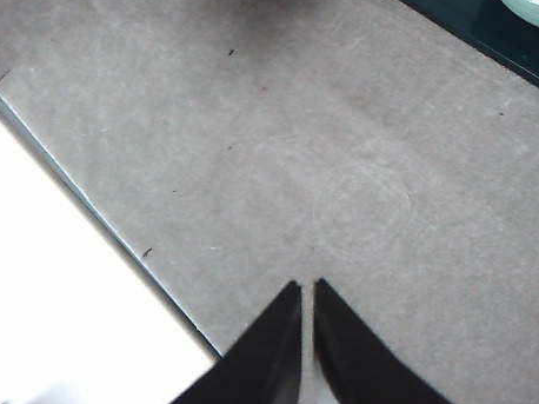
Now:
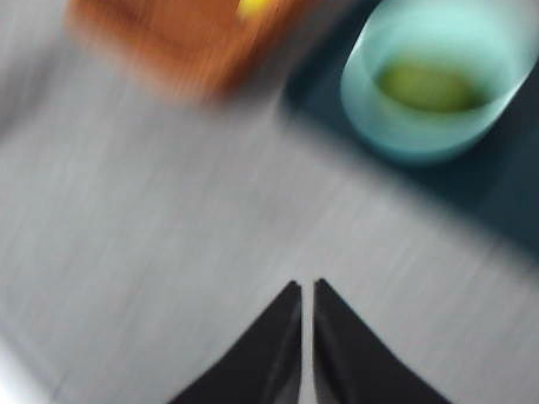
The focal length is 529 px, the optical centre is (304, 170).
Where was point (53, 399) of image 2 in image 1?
[134, 276]
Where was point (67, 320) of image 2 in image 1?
[146, 199]
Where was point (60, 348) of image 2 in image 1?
[140, 226]
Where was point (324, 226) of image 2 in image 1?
[427, 117]
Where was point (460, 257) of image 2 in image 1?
out of view
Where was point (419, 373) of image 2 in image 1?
[530, 289]
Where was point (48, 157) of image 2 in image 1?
[121, 24]
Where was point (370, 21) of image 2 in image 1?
out of view
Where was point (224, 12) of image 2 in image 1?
out of view
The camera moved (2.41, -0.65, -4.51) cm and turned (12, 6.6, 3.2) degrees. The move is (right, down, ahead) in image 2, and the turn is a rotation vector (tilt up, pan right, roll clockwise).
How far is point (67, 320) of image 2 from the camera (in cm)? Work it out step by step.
In image 1: (146, 199)
Lens distortion: small
Without the rotation = (146, 199) rotated by (-12, -6.6, -3.2) degrees = (75, 328)
Parallax in x = 75 − 67 = 8 px, too small to triangulate
Depth ≈ 39.4 cm
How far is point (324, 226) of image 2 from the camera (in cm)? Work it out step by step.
In image 1: (427, 117)
Lens distortion: small
Without the rotation = (427, 117) rotated by (-12, -6.6, -3.2) degrees = (364, 223)
Parallax in x = 364 − 324 = 40 px
Pixels from centre = 364 − 304 = 60 px
Depth = (focal length × move right − pixels from centre × move ahead) / parallax = (529 × 2.41 − 60 × (-4.51)) / 40 = (1274.89 − (-270.6)) / 40 = 1545.49 / 40 = 38.6 cm
